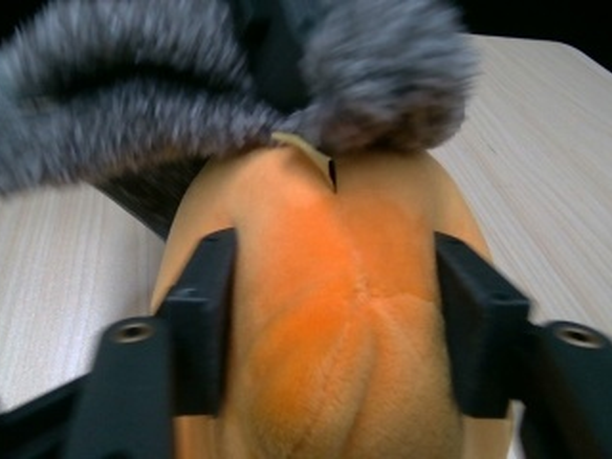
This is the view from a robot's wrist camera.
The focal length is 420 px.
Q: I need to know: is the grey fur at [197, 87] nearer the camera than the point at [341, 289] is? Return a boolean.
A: False
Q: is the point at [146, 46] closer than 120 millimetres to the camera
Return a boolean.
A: True
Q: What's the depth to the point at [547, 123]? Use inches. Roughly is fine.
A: 15 inches.
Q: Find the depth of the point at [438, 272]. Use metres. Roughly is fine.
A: 0.09 metres.
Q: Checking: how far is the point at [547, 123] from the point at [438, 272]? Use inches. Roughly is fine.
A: 15 inches.
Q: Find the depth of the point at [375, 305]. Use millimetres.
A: 78 millimetres.
